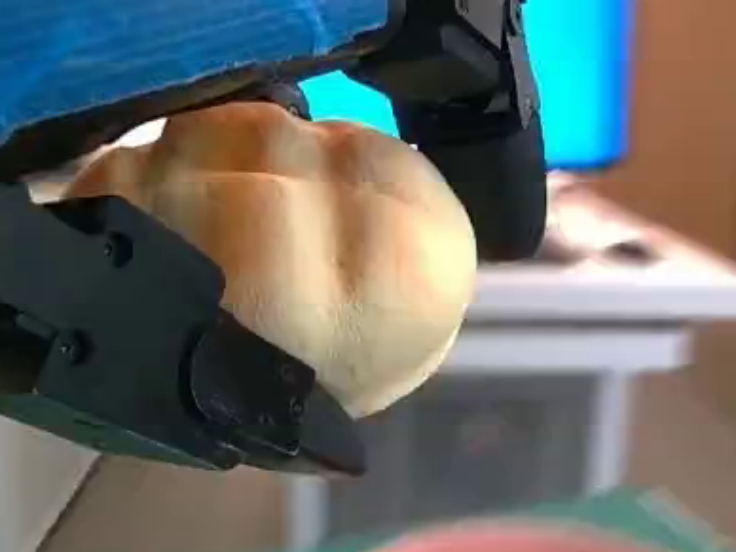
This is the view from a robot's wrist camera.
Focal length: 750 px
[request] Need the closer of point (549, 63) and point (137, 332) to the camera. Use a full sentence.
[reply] Between point (549, 63) and point (137, 332), the one closer to the camera is point (137, 332).
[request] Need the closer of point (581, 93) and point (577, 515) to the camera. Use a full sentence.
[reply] Between point (581, 93) and point (577, 515), the one closer to the camera is point (577, 515).
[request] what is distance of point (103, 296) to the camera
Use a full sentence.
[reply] The distance between the camera and point (103, 296) comes out to 81 mm.
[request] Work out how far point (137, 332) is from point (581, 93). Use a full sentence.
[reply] A straight line from point (137, 332) to point (581, 93) would be 1121 mm long.
